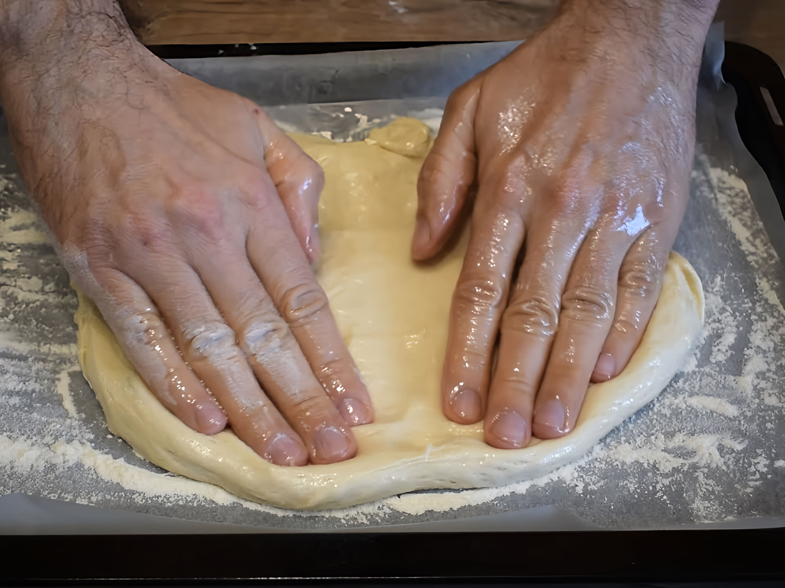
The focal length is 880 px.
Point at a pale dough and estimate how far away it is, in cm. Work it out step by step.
Location: (384, 354)
Edge pixels: (91, 385), (698, 317)
Size in the image = sqrt((698 - 91)**2 + (385 - 317)**2) = 611 px
Real size ~ 25.5 cm
Distance from the camera = focal length * real size / size in the image = 880 * 25.5 / 611 = 36.7 cm
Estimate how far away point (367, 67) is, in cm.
49.0
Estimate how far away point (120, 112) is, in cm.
37.1
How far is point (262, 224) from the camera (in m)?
0.360
